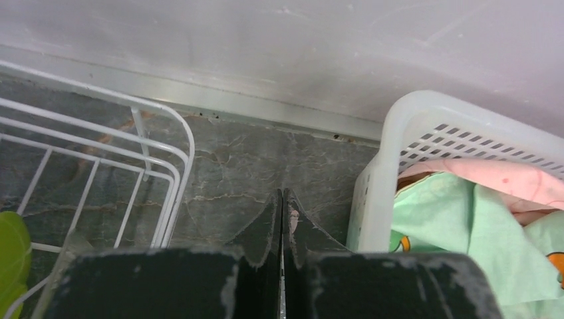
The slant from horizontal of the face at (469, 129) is 72 deg.
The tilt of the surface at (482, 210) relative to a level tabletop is 32 deg.
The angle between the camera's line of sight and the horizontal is 70 deg.
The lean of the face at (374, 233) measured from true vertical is 88 deg.
